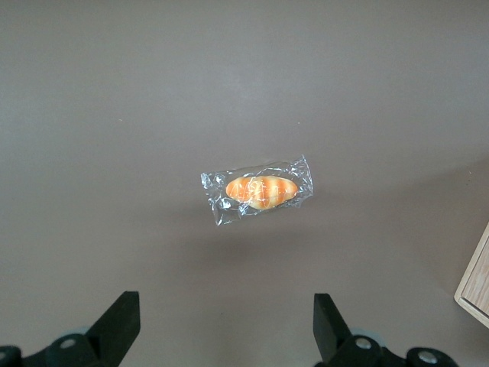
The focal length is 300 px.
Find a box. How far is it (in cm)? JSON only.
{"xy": [477, 279], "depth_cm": 57.2}
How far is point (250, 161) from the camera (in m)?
0.557
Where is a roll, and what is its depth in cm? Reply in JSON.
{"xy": [261, 192], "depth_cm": 53.4}
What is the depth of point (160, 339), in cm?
61.4
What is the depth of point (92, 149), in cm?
54.7
